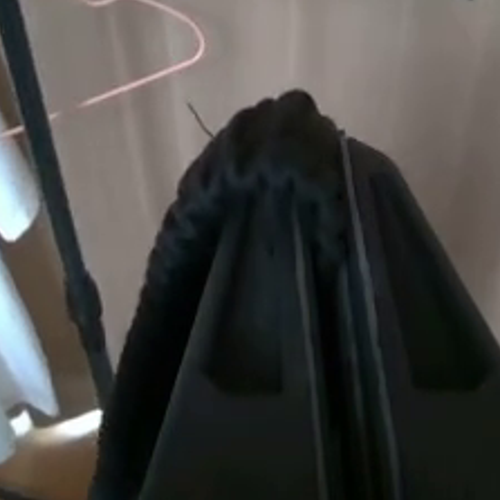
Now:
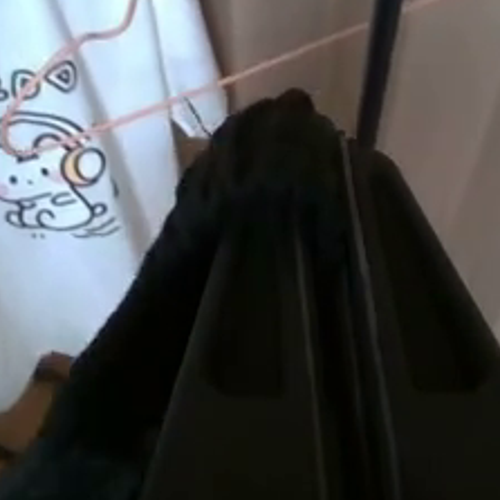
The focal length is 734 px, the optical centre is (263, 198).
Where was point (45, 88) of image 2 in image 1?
out of view
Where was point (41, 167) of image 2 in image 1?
out of view
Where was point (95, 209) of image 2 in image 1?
out of view
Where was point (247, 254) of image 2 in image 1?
on the gripper
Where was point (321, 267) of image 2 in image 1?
on the gripper
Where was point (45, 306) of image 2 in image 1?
out of view
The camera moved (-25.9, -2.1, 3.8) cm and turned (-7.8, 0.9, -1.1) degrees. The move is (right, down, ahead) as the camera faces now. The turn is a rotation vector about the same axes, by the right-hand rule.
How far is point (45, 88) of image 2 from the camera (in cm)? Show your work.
In image 1: out of view, so can't triangulate
Estimated depth ≈ 72.6 cm
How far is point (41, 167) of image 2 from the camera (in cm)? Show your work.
In image 1: out of view, so can't triangulate
Estimated depth ≈ 79.5 cm
